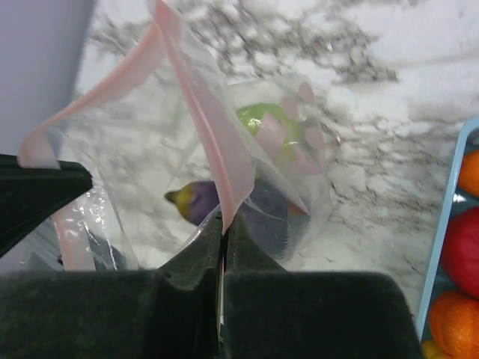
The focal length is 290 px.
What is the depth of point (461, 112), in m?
0.294
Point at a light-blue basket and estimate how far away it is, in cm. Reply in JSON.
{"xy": [441, 280], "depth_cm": 28.6}
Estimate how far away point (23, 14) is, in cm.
51.0
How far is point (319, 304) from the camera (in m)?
0.032
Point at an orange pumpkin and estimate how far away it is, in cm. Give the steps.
Position in the image: (468, 182)
Endpoints: (468, 153), (468, 192)
Apparent span = 192 - 153 = 39 px
Physical span ≈ 3.4 cm
Depth = focal length · physical span / apparent span = 290 · 3.4 / 39 = 25.3 cm
